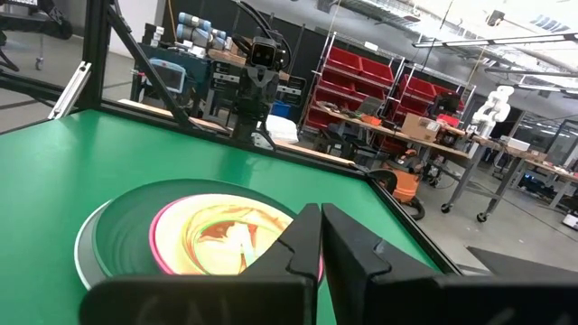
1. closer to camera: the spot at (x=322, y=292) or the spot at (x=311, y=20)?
The spot at (x=322, y=292).
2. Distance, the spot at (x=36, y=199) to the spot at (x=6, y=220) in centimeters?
Approx. 4.3 centimetres.
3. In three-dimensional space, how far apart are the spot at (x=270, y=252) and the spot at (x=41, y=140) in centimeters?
Approx. 55.3 centimetres.
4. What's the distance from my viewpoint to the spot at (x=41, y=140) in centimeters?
Approx. 45.9 centimetres.
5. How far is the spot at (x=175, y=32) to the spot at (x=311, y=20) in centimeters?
Approx. 253.5 centimetres.
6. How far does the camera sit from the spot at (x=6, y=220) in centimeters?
Approx. 29.6 centimetres.
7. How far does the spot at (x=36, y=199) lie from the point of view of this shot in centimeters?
Approx. 33.6 centimetres.
